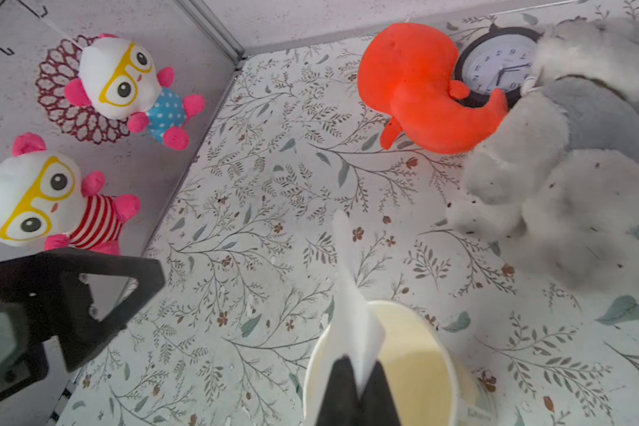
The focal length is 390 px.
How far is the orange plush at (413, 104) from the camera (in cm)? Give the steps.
Physical size: about 12.1 cm
Edge pixels: (380, 137), (456, 63)
Size in the image = sqrt((456 - 380)^2 + (137 - 63)^2) = 106 px
Depth = focal length * physical size / size in the image = 390 * 12.1 / 106 = 44.5 cm
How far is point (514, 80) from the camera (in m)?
0.433
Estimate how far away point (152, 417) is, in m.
0.477
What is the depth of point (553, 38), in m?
0.338
